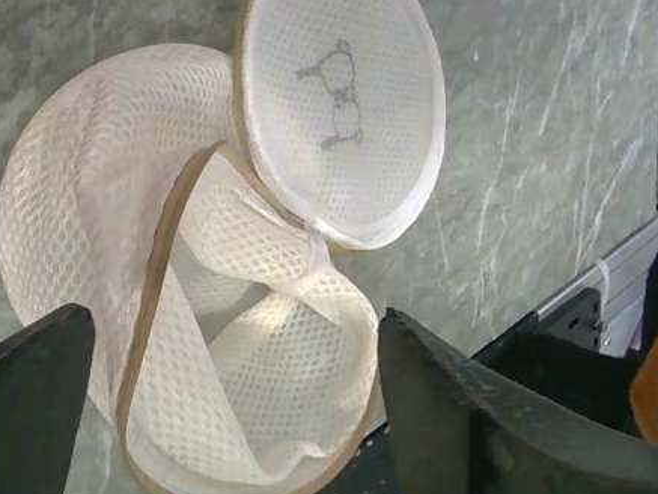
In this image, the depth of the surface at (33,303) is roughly 25 cm.
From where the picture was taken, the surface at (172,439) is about 22 cm away.
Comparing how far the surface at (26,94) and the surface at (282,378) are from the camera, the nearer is the surface at (26,94).
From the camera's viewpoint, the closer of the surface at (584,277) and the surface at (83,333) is the surface at (83,333).
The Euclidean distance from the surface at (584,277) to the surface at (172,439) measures 46 cm.
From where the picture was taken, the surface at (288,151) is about 31 cm away.
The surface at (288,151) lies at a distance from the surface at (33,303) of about 13 cm.
